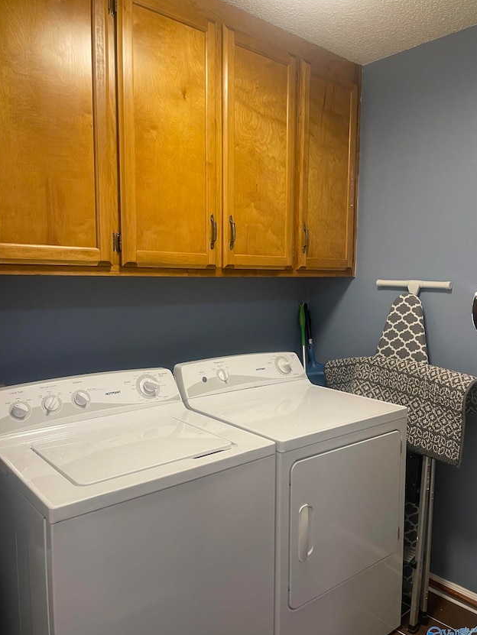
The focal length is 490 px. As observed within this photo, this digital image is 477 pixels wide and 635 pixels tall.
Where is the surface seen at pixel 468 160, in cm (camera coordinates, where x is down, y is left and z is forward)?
(-65, -96, 204)

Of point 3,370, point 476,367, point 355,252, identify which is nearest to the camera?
point 3,370

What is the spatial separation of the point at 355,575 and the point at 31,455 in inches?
47.7

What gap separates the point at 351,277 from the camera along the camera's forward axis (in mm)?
2494

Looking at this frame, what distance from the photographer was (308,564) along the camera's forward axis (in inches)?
62.9

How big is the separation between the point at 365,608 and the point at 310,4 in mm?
2244

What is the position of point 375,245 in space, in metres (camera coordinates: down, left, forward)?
(-0.35, -0.66, 2.39)

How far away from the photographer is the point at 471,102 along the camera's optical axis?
2.01 m

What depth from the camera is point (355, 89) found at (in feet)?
7.71

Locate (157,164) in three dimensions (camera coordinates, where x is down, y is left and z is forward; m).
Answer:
(-0.52, 0.27, 1.66)

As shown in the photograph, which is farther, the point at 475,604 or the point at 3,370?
the point at 475,604

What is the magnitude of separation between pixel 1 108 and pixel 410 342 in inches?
69.9

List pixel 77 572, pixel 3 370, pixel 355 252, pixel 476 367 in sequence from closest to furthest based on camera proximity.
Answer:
pixel 77 572 < pixel 3 370 < pixel 476 367 < pixel 355 252

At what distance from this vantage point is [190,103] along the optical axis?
173 centimetres

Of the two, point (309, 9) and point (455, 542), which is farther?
point (455, 542)

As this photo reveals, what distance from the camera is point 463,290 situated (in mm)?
2084

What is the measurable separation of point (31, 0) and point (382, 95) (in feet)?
5.13

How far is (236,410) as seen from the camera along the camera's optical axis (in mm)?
1855

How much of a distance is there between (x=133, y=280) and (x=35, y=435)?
0.77 metres

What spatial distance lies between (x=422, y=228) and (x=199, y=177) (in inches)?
41.9

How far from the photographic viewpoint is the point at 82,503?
3.70 ft

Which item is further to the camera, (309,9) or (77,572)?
(309,9)

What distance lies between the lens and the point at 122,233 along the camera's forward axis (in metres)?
1.60
